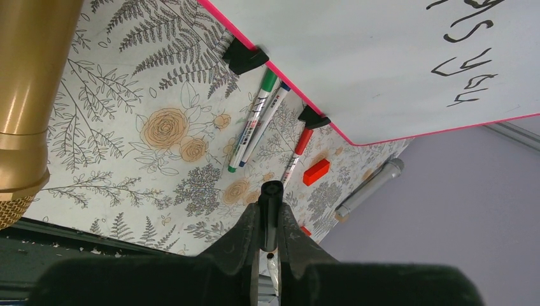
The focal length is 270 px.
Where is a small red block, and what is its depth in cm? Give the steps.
Location: (319, 169)
Edges: (303, 181), (329, 162)
Apparent size = √((329 − 303)² + (181 − 162)²) = 32 px
Real size ≈ 5.6 cm
Depth = focal length × real size ÷ apparent size = 270 × 5.6 ÷ 32 = 47.2 cm
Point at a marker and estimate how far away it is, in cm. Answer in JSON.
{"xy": [269, 80], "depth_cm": 26.9}
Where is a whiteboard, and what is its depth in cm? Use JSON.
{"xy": [409, 68], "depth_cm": 24.7}
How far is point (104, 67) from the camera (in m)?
0.176
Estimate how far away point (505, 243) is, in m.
0.654
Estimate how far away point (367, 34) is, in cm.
20.2
